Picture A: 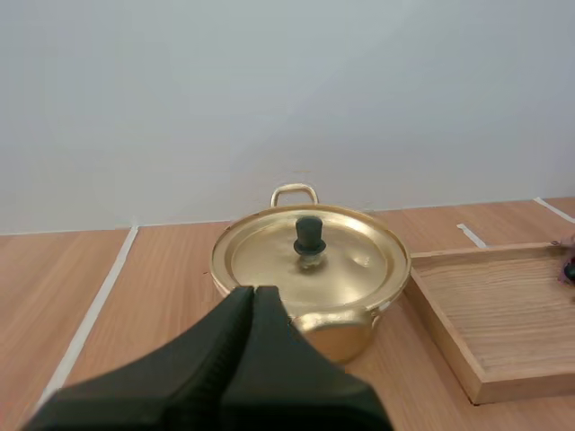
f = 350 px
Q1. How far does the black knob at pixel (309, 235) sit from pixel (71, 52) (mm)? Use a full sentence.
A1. The segment joining pixel (71, 52) and the black knob at pixel (309, 235) has a length of 335mm.

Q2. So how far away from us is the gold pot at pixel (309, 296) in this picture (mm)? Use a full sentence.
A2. The estimated depth of the gold pot at pixel (309, 296) from the camera is 254mm.

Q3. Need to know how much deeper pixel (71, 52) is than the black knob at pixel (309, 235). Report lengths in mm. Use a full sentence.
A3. The depth offset of pixel (71, 52) relative to the black knob at pixel (309, 235) is 92mm.

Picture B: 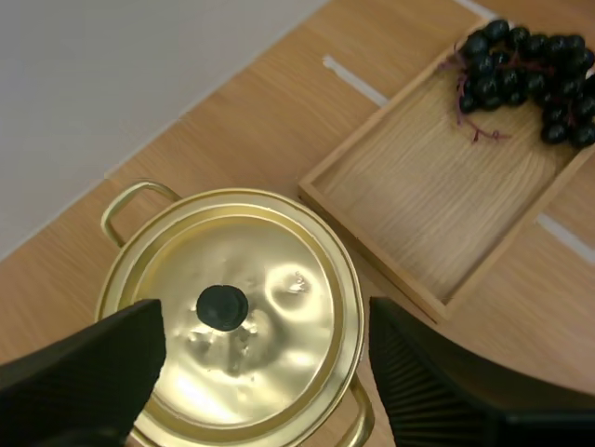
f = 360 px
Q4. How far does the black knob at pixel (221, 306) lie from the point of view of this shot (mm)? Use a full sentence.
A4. Relative to the camera, the black knob at pixel (221, 306) sits at a depth of 205mm.

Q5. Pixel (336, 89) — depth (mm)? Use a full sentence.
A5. The camera is separated from pixel (336, 89) by 367mm.

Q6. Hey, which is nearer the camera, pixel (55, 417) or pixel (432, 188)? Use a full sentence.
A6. Of pixel (55, 417) and pixel (432, 188), the camera is closer to pixel (55, 417).

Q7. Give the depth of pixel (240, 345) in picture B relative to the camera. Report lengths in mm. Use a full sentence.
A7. The z-distance from the camera to pixel (240, 345) in picture B is 220mm.

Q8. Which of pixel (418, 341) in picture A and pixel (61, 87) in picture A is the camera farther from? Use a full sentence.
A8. Between pixel (418, 341) in picture A and pixel (61, 87) in picture A, the more distant from the lens is pixel (61, 87) in picture A.

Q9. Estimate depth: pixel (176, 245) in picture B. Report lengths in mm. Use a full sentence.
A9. The scene depth at pixel (176, 245) in picture B is 249mm.

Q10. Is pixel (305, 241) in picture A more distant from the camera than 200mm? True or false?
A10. True

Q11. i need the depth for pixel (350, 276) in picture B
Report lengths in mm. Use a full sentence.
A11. Pixel (350, 276) in picture B is at a depth of 232mm.

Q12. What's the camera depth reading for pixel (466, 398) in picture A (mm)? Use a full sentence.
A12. Pixel (466, 398) in picture A appears at a camera distance of 256mm.

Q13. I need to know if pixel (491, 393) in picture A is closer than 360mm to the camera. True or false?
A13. True

